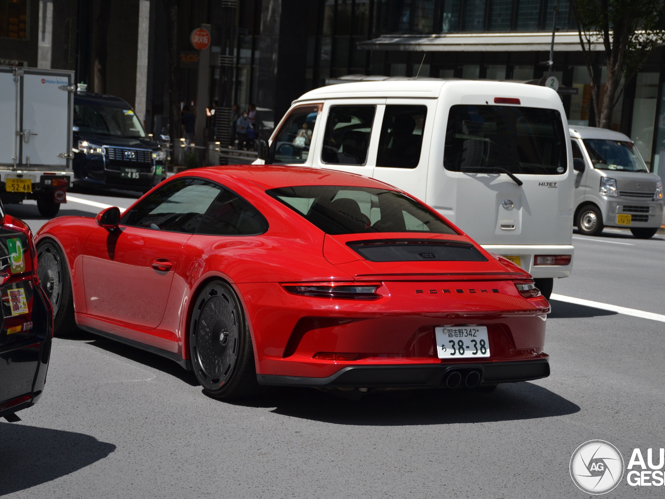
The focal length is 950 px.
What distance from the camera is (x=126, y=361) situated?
663 centimetres

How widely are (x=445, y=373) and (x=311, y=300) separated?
824 millimetres

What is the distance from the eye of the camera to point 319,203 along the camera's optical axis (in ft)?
19.3

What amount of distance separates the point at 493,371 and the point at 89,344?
10.8 feet

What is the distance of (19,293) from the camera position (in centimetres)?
414

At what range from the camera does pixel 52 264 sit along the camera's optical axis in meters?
7.16

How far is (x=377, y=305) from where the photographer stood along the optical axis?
504 centimetres

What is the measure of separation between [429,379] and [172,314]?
176 centimetres

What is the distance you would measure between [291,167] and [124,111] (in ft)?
55.4

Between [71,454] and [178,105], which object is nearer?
[71,454]

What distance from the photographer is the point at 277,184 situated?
238 inches

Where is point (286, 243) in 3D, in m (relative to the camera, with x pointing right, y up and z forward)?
(-0.26, 0.04, 5.46)

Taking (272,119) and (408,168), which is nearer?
(408,168)

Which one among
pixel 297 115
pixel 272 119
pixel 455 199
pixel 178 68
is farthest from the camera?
pixel 272 119

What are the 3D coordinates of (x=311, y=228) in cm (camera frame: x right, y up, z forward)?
(-12, 12, 554)

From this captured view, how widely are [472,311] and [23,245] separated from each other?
2385 mm

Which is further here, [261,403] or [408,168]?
[408,168]

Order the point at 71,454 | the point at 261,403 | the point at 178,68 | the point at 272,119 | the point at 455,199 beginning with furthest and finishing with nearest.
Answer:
the point at 272,119 > the point at 178,68 > the point at 455,199 > the point at 261,403 > the point at 71,454

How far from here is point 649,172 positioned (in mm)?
20817

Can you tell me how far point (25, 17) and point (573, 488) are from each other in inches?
2081

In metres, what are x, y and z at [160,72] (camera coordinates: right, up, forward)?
(-9.40, 9.64, 52.18)

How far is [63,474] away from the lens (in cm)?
426

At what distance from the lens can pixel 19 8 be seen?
51.9m
